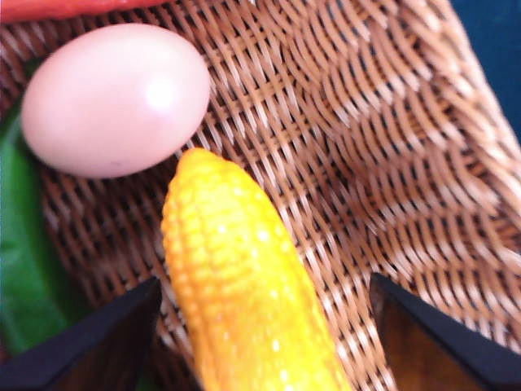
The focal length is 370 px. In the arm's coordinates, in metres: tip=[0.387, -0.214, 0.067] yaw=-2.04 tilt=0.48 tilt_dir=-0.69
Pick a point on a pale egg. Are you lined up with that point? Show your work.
Pale egg: pixel (115, 98)
Where the gripper would land: (269, 284)
Offset right in the image ≈ -0.047 m
Offset up in the image ≈ 0.057 m
Image right, in the arm's axes = (cos(yaw), sin(yaw)) = (cos(-2.04), sin(-2.04)) = (-0.452, -0.892)
Image up, in the arm's axes = (-sin(yaw), cos(yaw)) = (0.892, -0.452)
Move = offset right × image right + offset up × image up = -0.047 × (-0.452, -0.892) + 0.057 × (0.892, -0.452) = (0.072, 0.016) m
Goal = tip + move = (0.387, -0.214) + (0.072, 0.016) = (0.459, -0.198) m
Length of the move = √(0.072² + 0.016²) = 0.074 m
Lined up (within 0.02 m)? 0.074 ≥ 0.02, so no
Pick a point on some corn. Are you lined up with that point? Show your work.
Corn: pixel (245, 278)
Where the gripper would land: (269, 284)
Offset right in the image ≈ -0.009 m
Offset up in the image ≈ 0.004 m
Image right, in the arm's axes = (cos(yaw), sin(yaw)) = (cos(-2.04), sin(-2.04)) = (-0.452, -0.892)
Image up, in the arm's axes = (-sin(yaw), cos(yaw)) = (0.892, -0.452)
Move = offset right × image right + offset up × image up = -0.009 × (-0.452, -0.892) + 0.004 × (0.892, -0.452) = (0.008, 0.006) m
Goal = tip + move = (0.387, -0.214) + (0.008, 0.006) = (0.395, -0.208) m
Length of the move = √(0.008² + 0.006²) = 0.010 m
Lined up (within 0.02 m)? 0.010 < 0.02, so yes
